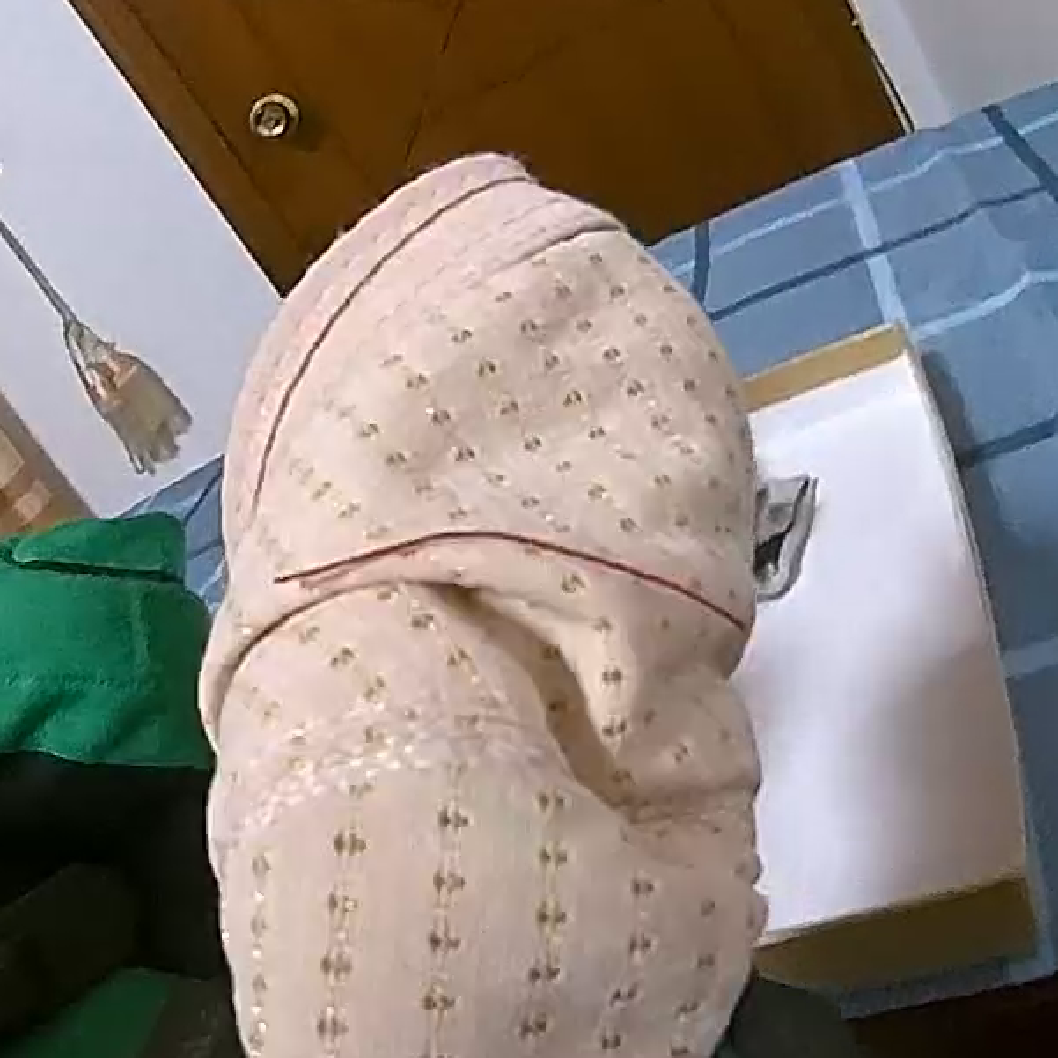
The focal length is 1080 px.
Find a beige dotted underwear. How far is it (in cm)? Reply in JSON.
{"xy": [495, 780], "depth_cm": 8.1}
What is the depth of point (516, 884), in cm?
7.9
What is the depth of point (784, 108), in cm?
137.7
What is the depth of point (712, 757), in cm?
9.5
